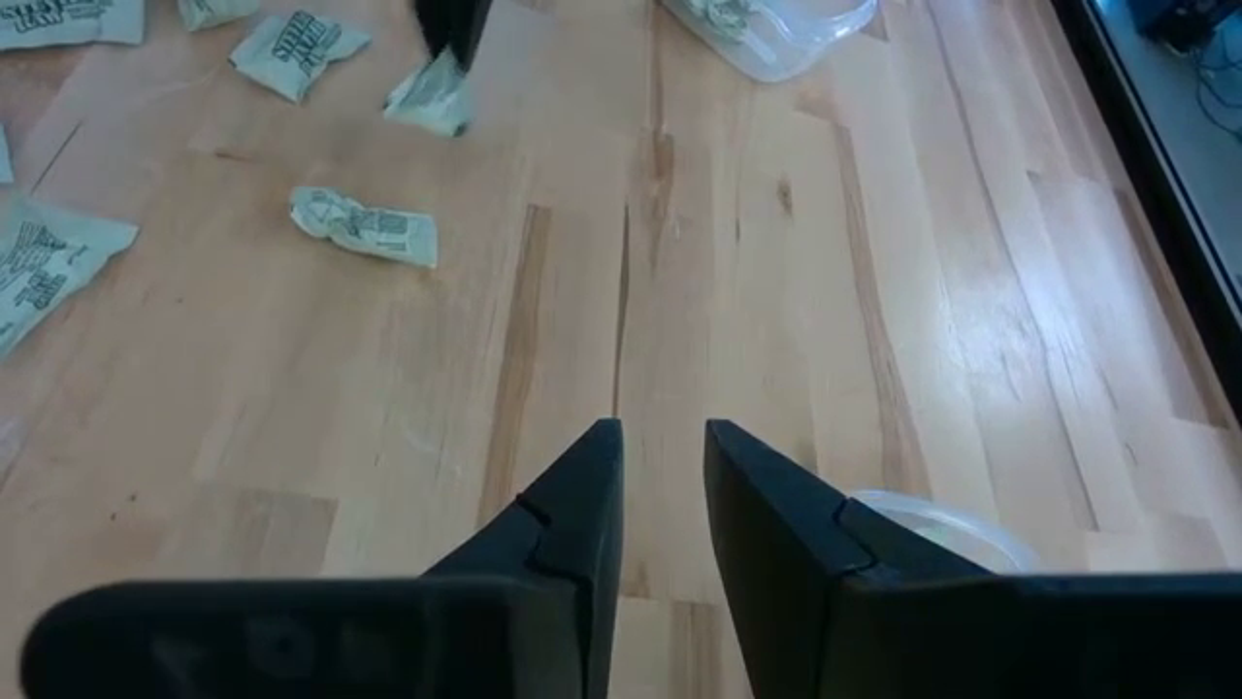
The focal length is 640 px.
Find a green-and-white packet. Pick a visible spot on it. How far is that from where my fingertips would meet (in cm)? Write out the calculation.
Where the fingertips would meet: pixel (677, 453), depth ~ 10.9 cm
Green-and-white packet: pixel (391, 233), depth ~ 23.7 cm
Forward = object depth - fingertip depth = 23.7 - 10.9 = 12.8 cm
Right of the fingertips ~ -9.5 cm
Down from the fingertips ~ -6.0 cm
Straight-line distance = sqrt(forward**2 + right**2 + down**2) = sqrt(12.8**2 + (-9.5)**2 + (-6.0)**2) = 17.0 cm
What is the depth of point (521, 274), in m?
0.26
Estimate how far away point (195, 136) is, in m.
0.24
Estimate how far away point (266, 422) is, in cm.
20.2
